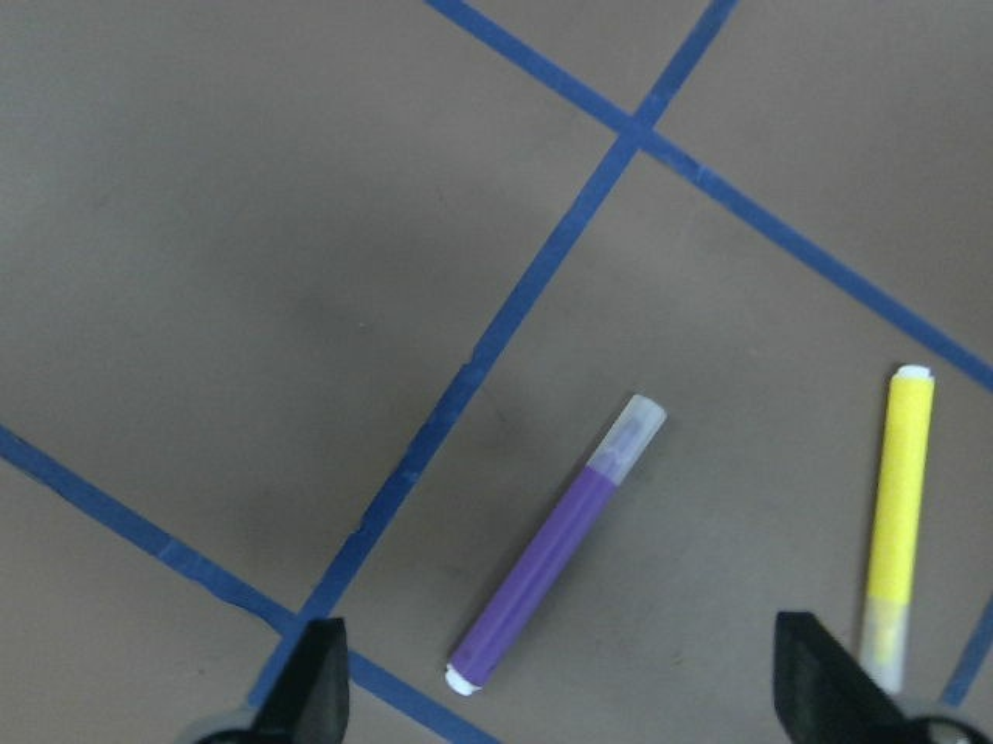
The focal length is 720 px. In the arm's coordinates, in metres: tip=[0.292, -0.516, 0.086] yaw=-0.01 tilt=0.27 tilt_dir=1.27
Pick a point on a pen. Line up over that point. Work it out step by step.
Pen: pixel (556, 561)
Spot straight below the gripper: (517, 574)
Gap right in the picture ~ 0.014 m
Gap up in the picture ~ 0.004 m
Picture right, in the arm's axes = (cos(yaw), sin(yaw)) = (cos(-0.01), sin(-0.01)) = (1.000, -0.010)
Picture up, in the arm's axes = (-sin(yaw), cos(yaw)) = (0.010, 1.000)
Move = gap right * picture right + gap up * picture up = 0.014 * (1.000, -0.010) + 0.004 * (0.010, 1.000) = (0.014, 0.004) m
Target = tip + move = (0.292, -0.516) + (0.014, 0.004) = (0.306, -0.512) m
Length of the move = sqrt(0.014**2 + 0.004**2) = 0.015 m
Lined up to begin with (within 0.02 m)? 0.015 < 0.02, so yes
